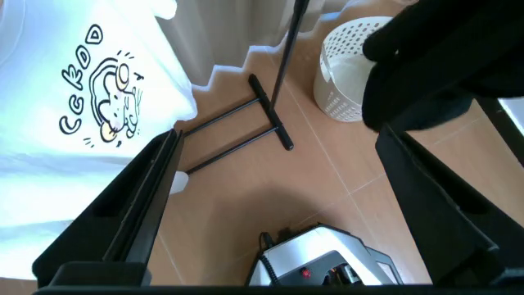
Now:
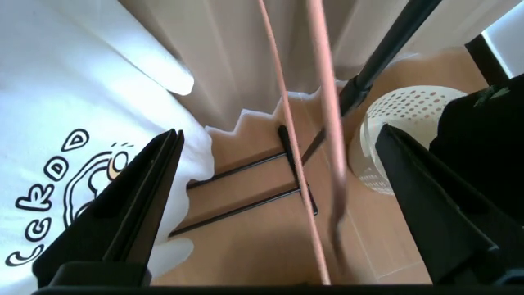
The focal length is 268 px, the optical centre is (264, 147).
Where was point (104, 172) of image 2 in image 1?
[113, 78]
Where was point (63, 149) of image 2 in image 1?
[86, 41]
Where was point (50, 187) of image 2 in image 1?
[80, 72]
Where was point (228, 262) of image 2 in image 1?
[220, 202]
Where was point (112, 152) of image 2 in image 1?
[118, 61]
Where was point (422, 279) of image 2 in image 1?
[386, 188]
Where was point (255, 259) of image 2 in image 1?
[243, 195]
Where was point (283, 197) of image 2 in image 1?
[261, 137]
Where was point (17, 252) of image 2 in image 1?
[65, 118]
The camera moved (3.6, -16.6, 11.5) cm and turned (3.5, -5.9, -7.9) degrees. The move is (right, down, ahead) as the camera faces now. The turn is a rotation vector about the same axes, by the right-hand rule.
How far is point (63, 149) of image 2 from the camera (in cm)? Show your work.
In image 1: (86, 41)
Lens distortion: too large to triangulate
Estimated depth ≈ 30.7 cm
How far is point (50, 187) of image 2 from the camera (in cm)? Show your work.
In image 1: (80, 72)
Lens distortion: too large to triangulate
Estimated depth ≈ 30.6 cm
